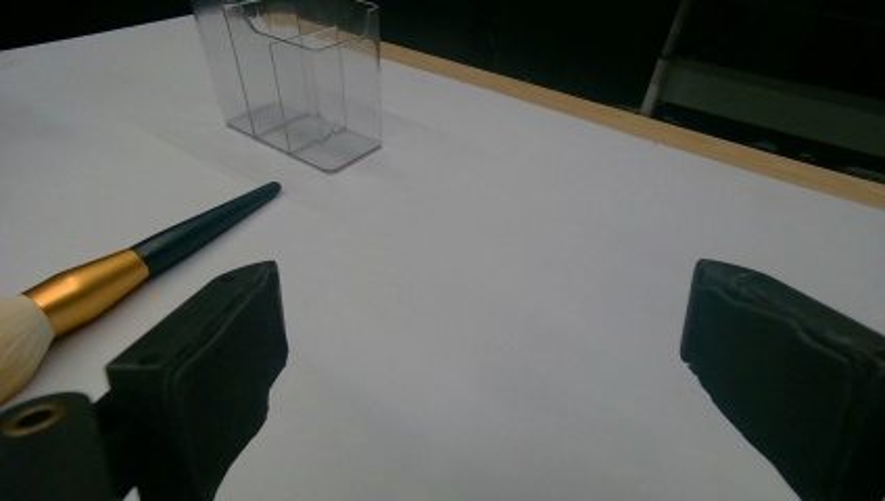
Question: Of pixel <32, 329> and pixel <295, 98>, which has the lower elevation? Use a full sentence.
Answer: The one that's lower is pixel <32, 329>.

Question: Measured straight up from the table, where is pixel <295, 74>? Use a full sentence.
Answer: Pixel <295, 74> is 66 mm above the table.

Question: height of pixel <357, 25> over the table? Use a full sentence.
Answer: Measured up from the table, pixel <357, 25> is at 89 mm.

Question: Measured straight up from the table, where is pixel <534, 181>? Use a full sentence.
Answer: Measured up from the table, pixel <534, 181> is at 0 mm.

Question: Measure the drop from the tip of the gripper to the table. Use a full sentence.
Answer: The tool tip's height over the table is 95 mm.

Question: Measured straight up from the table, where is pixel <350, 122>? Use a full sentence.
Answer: Measured up from the table, pixel <350, 122> is at 26 mm.

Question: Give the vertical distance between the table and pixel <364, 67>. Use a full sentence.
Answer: Relative to the table, the height of pixel <364, 67> is 65 mm.

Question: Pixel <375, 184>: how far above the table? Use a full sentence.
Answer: Relative to the table, the height of pixel <375, 184> is 0 mm.

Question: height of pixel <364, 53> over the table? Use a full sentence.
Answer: Pixel <364, 53> is 74 mm above the table.

